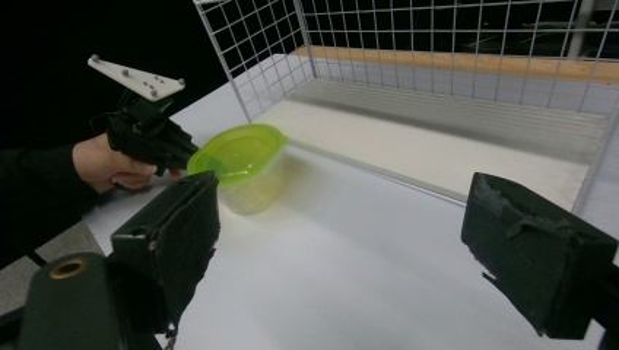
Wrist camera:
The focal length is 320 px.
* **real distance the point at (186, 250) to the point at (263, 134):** 29.8 cm
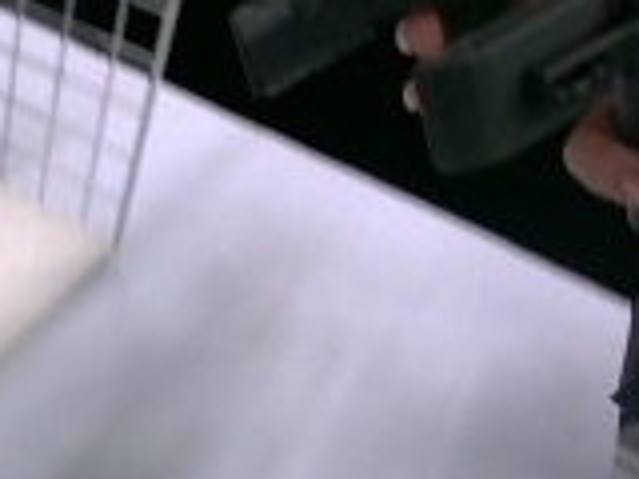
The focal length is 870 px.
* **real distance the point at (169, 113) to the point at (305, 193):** 10.5 cm
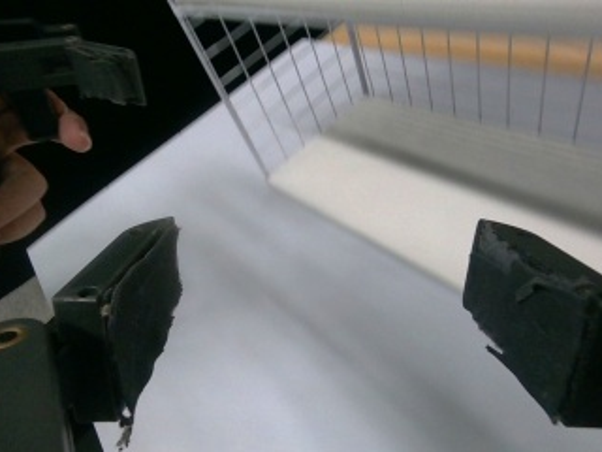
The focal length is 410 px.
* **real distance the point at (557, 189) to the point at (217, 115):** 42.9 cm
